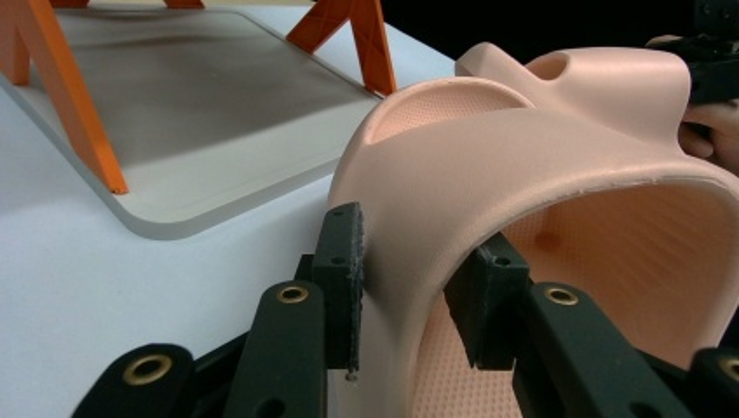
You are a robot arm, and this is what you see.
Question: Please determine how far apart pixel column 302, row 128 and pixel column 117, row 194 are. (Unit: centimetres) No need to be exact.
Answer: approx. 13 centimetres

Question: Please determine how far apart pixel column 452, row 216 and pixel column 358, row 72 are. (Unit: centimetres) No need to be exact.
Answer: approx. 36 centimetres

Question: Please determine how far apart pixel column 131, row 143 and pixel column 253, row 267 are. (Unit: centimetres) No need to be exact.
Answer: approx. 10 centimetres

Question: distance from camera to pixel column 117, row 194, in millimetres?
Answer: approx. 177 millimetres

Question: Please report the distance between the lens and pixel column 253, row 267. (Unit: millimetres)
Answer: approx. 184 millimetres

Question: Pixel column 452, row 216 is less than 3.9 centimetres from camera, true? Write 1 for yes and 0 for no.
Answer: 0

